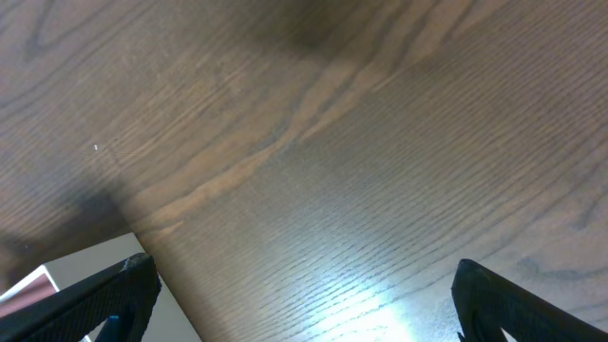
(1) From the camera, how far is the spot at pixel <62, 70>?
1) 142 mm 2) 214 mm 3) 95 mm 4) 320 mm
Solution: 4
(2) Compute the depth of the spot at pixel <39, 134> in camera coordinates.
1) 330 mm 2) 119 mm 3) 198 mm
Solution: 1
(3) What depth does the camera see the spot at pixel <376, 224> at?
1) 462 mm 2) 154 mm 3) 267 mm 4) 800 mm
Solution: 3
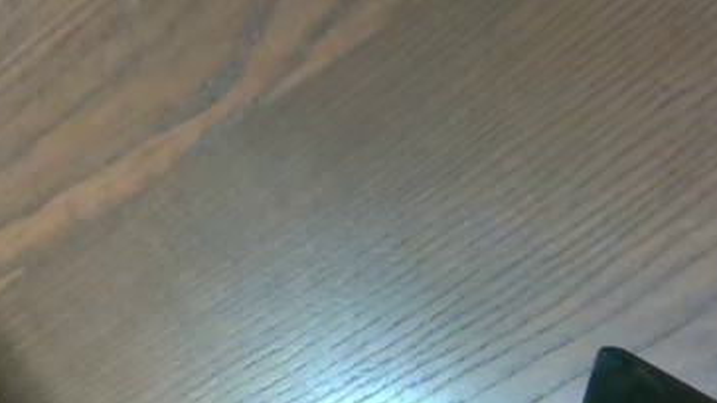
(4) From the camera, how far is the spot at pixel <587, 321>?
1) 140 mm 2) 540 mm 3) 274 mm 4) 1061 mm
Solution: 3
(5) Compute the depth of the spot at pixel <352, 202> in camera coordinates.
1) 506 mm 2) 1726 mm 3) 274 mm 4) 934 mm
Solution: 3
(6) What depth does the camera see the spot at pixel <394, 210> at?
1) 155 mm 2) 273 mm
Solution: 2
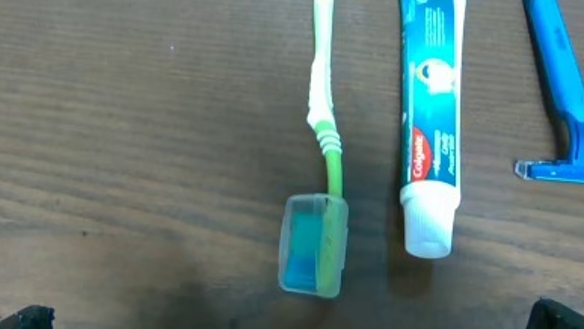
(7) From the camera, how far is the spot at pixel <55, 26>?
1) 75 mm 2) 432 mm 3) 135 mm 4) 241 mm
Solution: 4
(8) Compute the depth of the spot at pixel <243, 285> in camera coordinates.
1) 182 mm 2) 112 mm
Solution: 1
(9) What depth does the camera see the spot at pixel <524, 55> at?
1) 234 mm 2) 417 mm 3) 131 mm
Solution: 1
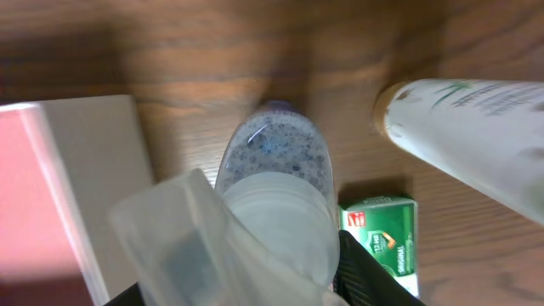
(10) From the camera, how far is the spot at pixel <466, 94>?
1) 418 mm 2) 67 mm 3) 123 mm 4) 227 mm
Solution: 3
(11) Compute the depth of the spot at pixel <41, 65> in camera coordinates.
1) 210 mm 2) 110 mm
Solution: 1
(12) What depth does the camera see the spot at pixel <327, 43> at?
1) 1309 mm 2) 705 mm 3) 379 mm 4) 204 mm
Solution: 4
